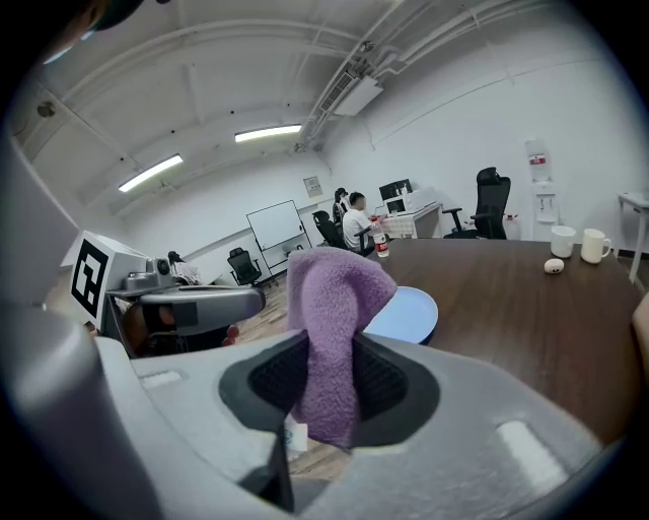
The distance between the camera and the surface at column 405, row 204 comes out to 6.4 feet.
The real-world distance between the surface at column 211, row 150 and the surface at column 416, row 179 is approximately 15.0 feet.
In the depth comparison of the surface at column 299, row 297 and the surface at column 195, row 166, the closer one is the surface at column 299, row 297.
